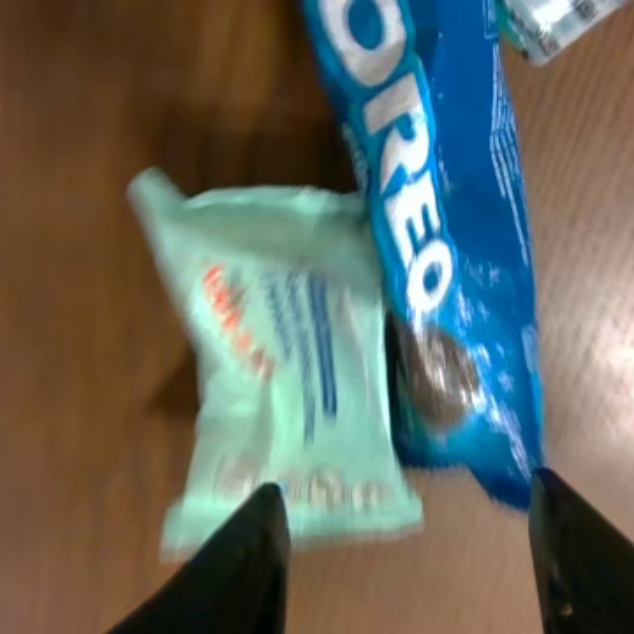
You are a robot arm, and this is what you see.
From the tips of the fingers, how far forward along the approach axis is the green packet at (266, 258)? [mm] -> 67 millimetres.
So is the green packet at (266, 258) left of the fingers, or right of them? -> Left.
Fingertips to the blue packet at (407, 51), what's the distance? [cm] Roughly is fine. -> 10 centimetres.
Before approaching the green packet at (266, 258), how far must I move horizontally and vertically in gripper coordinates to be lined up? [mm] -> Left 33 millimetres, up 23 millimetres.
